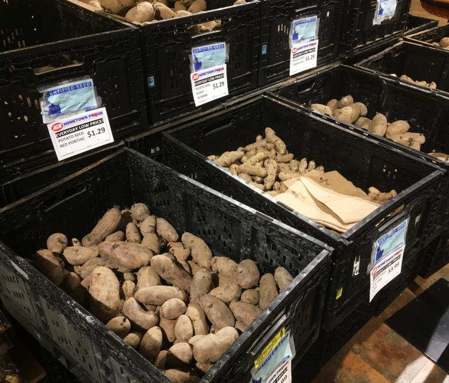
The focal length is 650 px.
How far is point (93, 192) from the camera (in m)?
1.293
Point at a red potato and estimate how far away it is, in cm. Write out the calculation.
Location: (103, 228)
Opposite edges: (85, 246), (120, 211)
Apparent span = √((120 − 85)² + (246 − 211)²) = 49 px
Real span ≈ 9.8 cm
Depth = focal length × real span ÷ apparent span = 650 × 9.8 ÷ 49 = 130.0 cm
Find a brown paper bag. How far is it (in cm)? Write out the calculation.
Location: (340, 199)
Opposite edges: (301, 177), (370, 213)
Apparent span = √((370 − 301)² + (213 − 177)²) = 78 px
Real span ≈ 16.4 cm
Depth = focal length × real span ÷ apparent span = 650 × 16.4 ÷ 78 = 136.7 cm
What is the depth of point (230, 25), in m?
1.373
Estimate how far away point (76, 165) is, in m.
1.256
